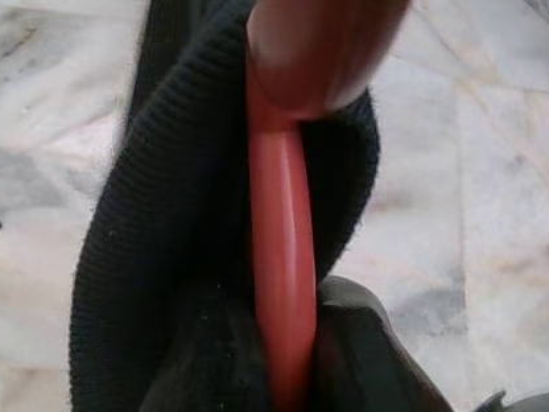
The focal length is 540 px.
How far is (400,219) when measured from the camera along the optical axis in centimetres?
95.1

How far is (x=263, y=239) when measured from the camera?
0.072 meters

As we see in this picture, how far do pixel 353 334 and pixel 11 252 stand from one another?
0.869m

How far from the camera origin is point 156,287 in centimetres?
9.1

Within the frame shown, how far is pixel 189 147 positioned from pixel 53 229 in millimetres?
844

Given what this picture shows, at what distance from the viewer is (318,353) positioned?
0.070 metres

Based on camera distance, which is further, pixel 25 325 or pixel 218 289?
pixel 25 325

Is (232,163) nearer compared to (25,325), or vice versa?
(232,163)

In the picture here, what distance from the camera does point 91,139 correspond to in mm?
927

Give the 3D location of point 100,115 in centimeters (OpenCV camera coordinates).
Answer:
(-31.1, -16.3, 95.0)

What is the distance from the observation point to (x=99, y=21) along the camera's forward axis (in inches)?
40.94

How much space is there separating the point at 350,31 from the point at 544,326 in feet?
3.202

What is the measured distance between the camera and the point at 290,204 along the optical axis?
0.233ft

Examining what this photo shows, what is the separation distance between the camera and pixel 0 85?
94.9 cm

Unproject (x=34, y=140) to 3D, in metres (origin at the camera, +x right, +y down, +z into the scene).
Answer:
(-0.417, -0.115, 0.910)

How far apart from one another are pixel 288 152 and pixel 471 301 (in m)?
0.914

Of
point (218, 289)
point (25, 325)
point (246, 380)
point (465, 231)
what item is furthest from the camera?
point (465, 231)
